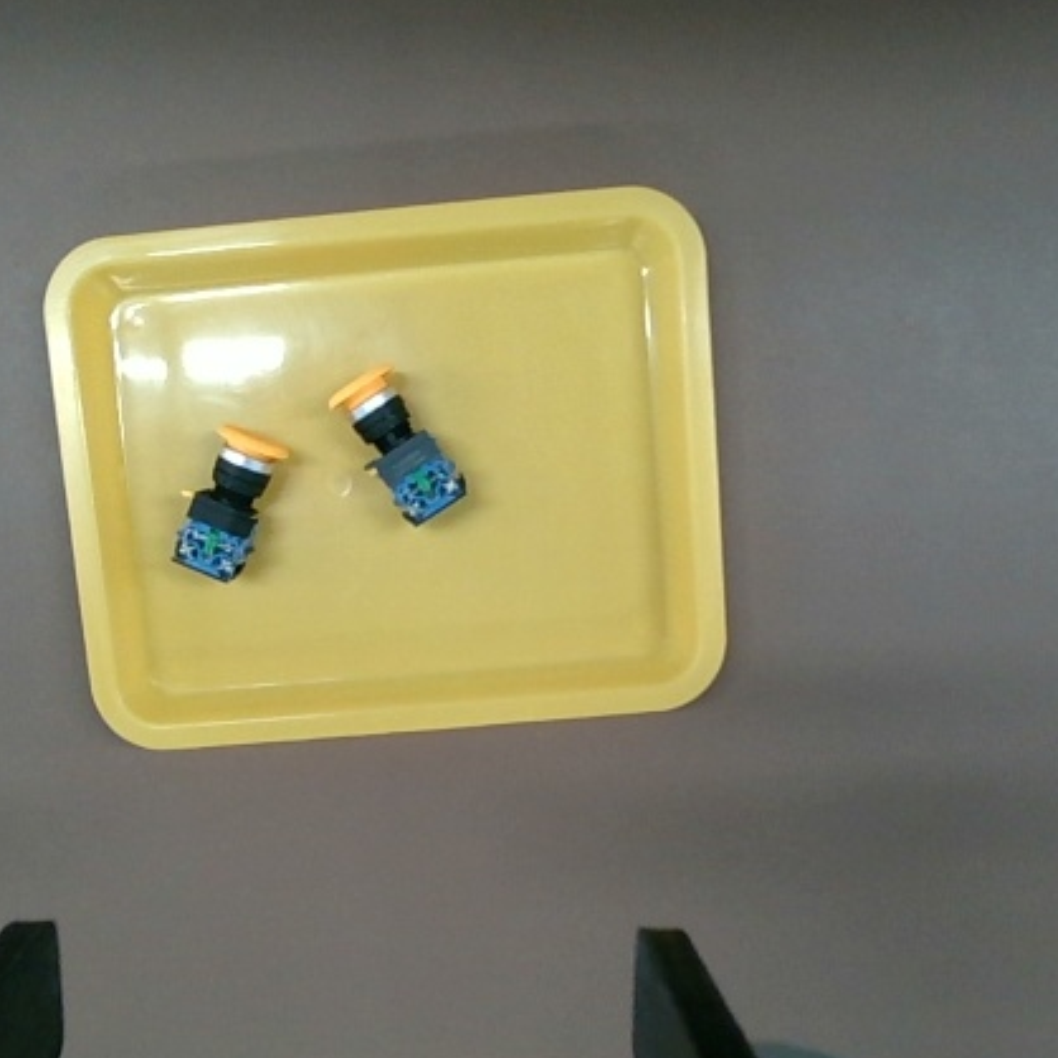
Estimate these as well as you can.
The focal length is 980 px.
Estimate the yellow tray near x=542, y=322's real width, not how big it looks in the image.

Roughly 334 mm.

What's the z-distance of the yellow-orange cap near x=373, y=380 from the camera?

Roughly 491 mm.

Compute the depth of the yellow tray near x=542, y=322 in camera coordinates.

Roughly 518 mm.

